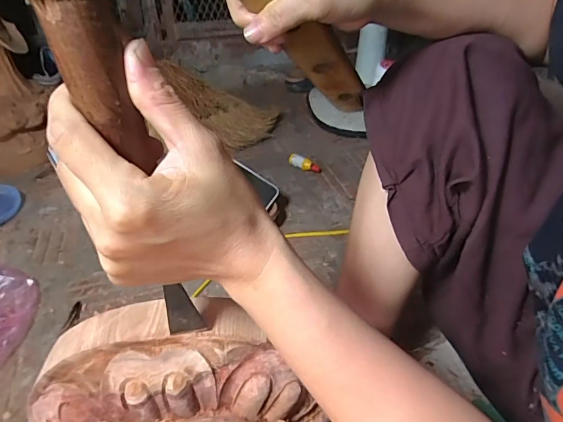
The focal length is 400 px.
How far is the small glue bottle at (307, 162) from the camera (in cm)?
88.5
